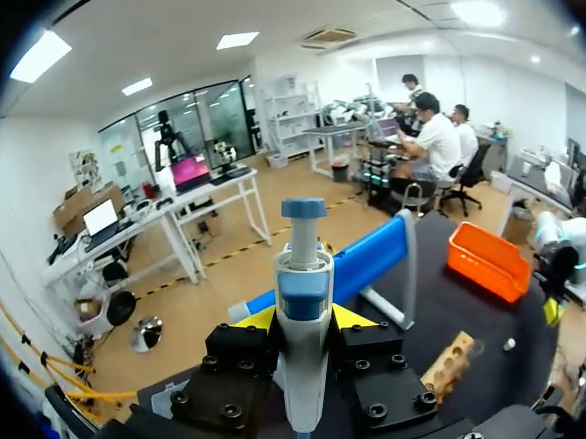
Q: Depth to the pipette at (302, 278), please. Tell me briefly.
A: 0.3 ft from the camera.
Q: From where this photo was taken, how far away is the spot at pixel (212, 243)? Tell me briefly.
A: Estimated at 7.4 ft.
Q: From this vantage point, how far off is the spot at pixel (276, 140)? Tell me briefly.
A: Depth: 14.2 ft.
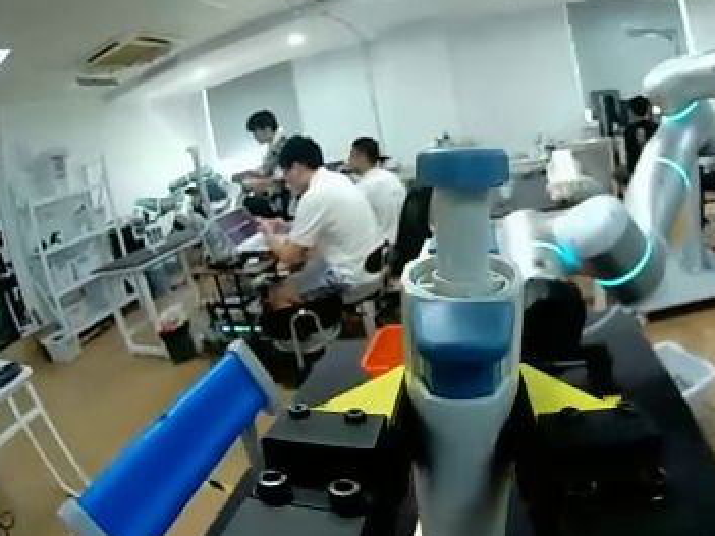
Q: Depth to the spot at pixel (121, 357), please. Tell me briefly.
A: 10.8 ft from the camera.
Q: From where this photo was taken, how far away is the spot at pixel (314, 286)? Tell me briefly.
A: Estimated at 7.6 ft.
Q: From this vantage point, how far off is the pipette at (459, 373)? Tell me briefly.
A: Depth: 0.3 ft.
